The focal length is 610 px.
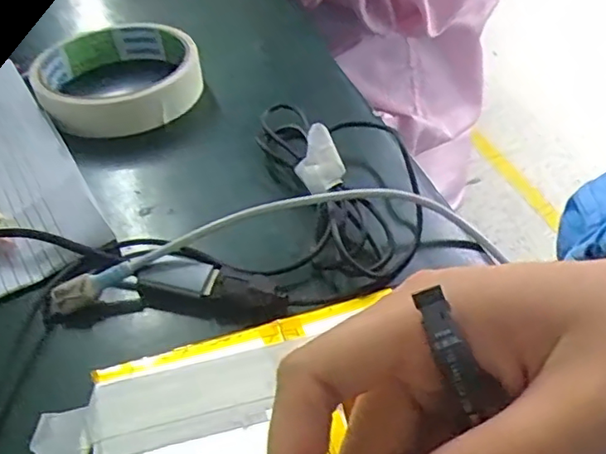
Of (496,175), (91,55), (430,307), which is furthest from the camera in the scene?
(496,175)

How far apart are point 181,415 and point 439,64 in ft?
2.101

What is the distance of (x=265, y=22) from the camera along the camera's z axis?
2.210ft

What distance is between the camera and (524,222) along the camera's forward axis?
1371mm

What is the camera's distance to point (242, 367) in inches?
8.12

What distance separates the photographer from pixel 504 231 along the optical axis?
1362mm

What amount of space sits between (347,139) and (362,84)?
1.375 feet

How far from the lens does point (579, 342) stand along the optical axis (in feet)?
0.456

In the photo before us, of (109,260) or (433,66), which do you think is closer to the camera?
(109,260)

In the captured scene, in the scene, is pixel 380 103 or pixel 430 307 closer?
pixel 430 307

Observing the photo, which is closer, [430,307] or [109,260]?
[430,307]

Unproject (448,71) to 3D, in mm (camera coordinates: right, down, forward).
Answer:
(181, -192, 756)

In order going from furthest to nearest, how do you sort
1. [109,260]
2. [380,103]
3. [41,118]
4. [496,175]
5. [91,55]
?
[496,175] > [380,103] > [91,55] > [41,118] > [109,260]

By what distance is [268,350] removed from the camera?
0.211m

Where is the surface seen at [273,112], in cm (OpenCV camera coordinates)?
(-1.5, -5.8, 30.6)

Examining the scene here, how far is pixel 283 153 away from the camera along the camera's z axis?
0.286m

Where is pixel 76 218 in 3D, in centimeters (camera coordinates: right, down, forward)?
(-9.6, -0.4, 25.9)

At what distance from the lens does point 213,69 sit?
2.483ft

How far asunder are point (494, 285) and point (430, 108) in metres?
0.629

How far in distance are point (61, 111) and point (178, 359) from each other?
16.4 cm

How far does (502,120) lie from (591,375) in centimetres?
150.8

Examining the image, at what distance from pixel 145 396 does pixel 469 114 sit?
2.272 ft

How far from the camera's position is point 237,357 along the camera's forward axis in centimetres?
21.0
